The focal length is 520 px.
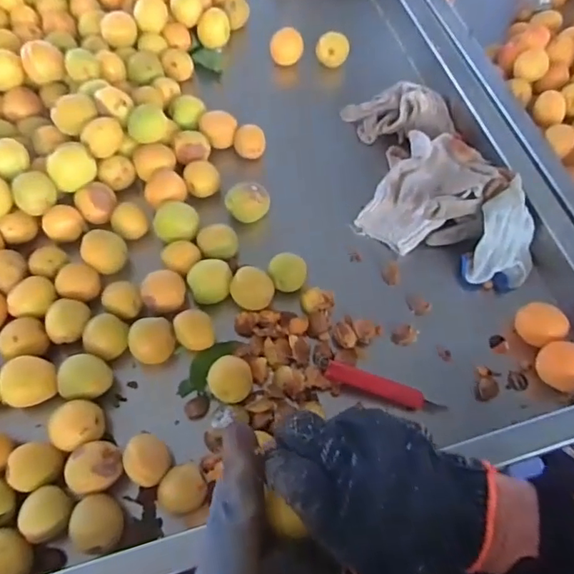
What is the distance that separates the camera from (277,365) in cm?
49.9

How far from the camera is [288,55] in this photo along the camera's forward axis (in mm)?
705

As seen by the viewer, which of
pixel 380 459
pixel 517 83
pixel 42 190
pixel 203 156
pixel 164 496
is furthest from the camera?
pixel 517 83

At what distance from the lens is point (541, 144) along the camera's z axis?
23.65 inches

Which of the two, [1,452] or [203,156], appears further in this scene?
[203,156]

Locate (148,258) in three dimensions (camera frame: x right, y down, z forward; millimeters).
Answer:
(-160, -32, 589)

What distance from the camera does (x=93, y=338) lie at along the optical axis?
0.48m

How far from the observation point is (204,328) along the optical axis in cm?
49.4

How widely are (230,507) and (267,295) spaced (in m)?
0.26

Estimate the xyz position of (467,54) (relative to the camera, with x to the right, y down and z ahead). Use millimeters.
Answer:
(231, -298, 672)

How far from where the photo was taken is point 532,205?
1.868 feet

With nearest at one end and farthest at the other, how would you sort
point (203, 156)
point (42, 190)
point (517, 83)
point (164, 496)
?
point (164, 496) → point (42, 190) → point (203, 156) → point (517, 83)

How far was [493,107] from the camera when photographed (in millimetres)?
627

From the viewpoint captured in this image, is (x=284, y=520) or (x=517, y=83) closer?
(x=284, y=520)

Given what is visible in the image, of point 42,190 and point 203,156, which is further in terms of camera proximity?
point 203,156

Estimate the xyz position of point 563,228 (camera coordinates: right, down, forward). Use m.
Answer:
(0.288, -0.061, 0.549)

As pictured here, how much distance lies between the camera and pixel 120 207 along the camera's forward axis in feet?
1.79

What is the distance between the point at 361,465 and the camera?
274mm

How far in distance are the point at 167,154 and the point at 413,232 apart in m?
0.29

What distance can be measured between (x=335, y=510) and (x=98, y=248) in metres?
0.37

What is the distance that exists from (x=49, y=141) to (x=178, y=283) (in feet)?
0.74

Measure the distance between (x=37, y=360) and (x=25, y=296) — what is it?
7.3cm

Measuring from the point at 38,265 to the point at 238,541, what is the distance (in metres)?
0.35
